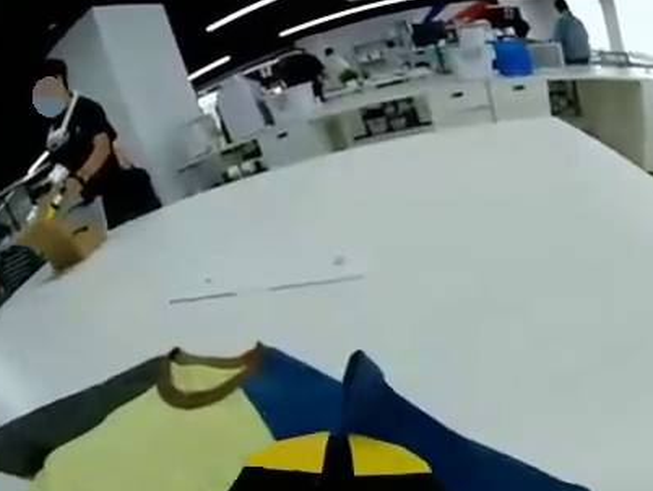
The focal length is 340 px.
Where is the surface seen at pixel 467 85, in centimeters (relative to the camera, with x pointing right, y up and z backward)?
(85.4, 100.5, -184.3)

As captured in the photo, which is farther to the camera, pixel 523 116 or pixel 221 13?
pixel 221 13

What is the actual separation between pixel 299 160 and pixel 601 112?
8.242 ft

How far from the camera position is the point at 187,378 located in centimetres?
31.3

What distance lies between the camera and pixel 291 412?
24.2 centimetres

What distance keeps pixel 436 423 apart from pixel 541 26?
6.136m

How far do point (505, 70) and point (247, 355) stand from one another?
2388mm

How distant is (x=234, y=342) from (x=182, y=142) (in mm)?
2593

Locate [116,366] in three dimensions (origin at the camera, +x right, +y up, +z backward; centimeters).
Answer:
(-28.6, -15.7, -38.3)

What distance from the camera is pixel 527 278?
0.293m

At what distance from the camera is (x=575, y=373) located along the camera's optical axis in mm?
189

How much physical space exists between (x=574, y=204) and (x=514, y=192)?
0.097m

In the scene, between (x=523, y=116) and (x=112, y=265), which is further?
(x=523, y=116)

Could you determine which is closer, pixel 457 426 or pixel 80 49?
pixel 457 426

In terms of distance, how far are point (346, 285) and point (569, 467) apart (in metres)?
0.289

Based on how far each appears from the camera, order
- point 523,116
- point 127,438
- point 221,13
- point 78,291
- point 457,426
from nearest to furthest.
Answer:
point 457,426 < point 127,438 < point 78,291 < point 523,116 < point 221,13

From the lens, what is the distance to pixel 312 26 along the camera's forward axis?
5517mm

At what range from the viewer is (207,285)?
498 millimetres

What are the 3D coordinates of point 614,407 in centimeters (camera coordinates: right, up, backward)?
(19.4, -10.3, -15.0)

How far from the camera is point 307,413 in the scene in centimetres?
23.7

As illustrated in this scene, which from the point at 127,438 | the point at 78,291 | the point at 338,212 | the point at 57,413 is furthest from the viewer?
the point at 78,291

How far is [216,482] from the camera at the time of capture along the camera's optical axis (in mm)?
199

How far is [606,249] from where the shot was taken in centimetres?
28.0
